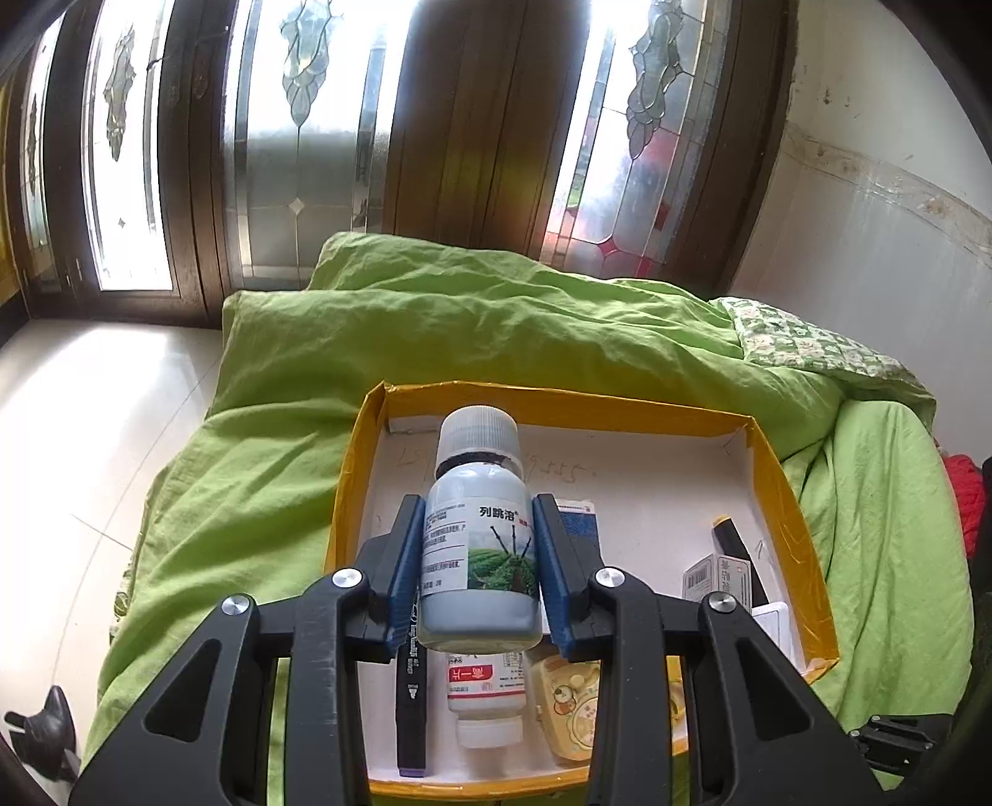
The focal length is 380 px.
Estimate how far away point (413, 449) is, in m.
0.25
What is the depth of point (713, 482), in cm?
26.6
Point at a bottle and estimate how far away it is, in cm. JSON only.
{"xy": [480, 552], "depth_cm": 8.9}
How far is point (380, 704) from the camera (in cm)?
13.7
